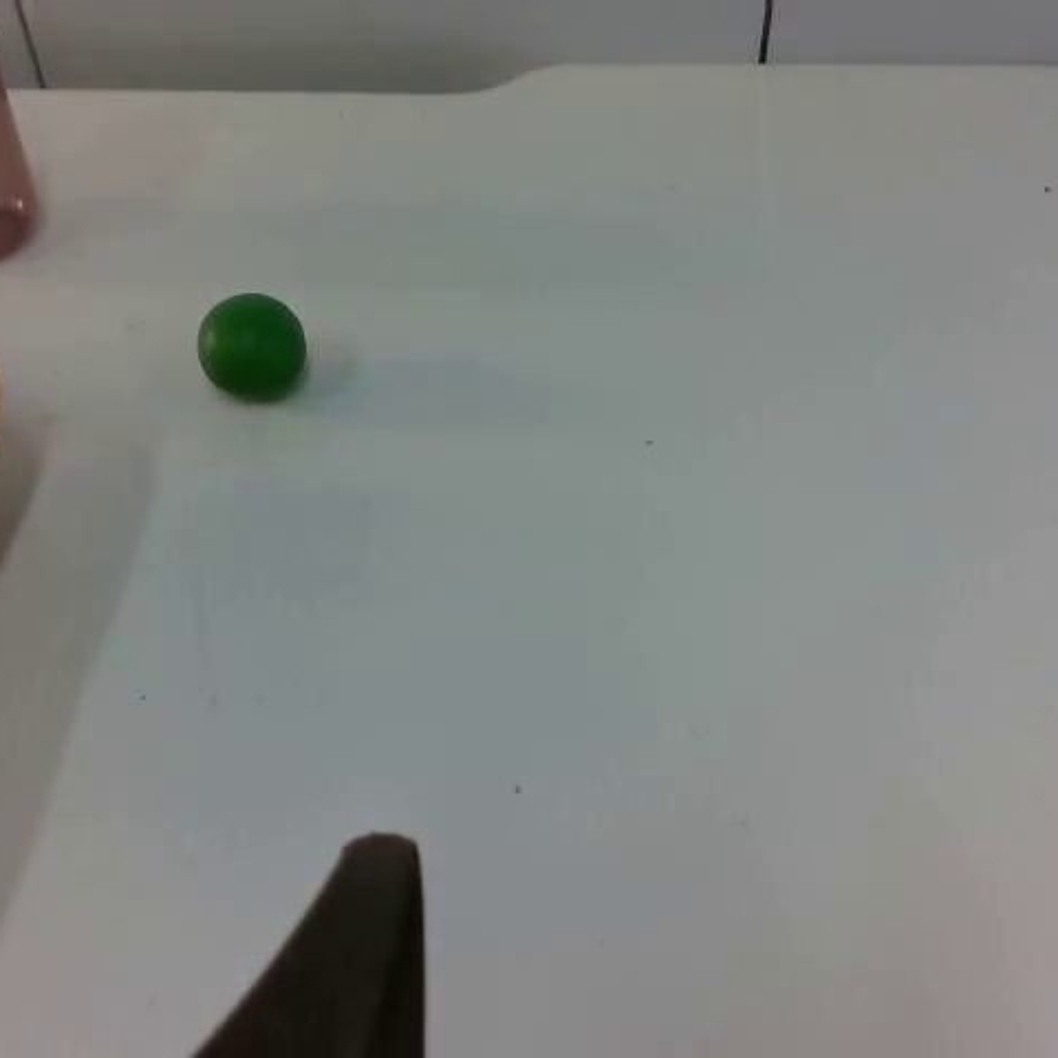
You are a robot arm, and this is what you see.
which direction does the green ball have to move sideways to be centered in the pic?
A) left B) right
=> B
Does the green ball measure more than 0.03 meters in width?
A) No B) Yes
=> B
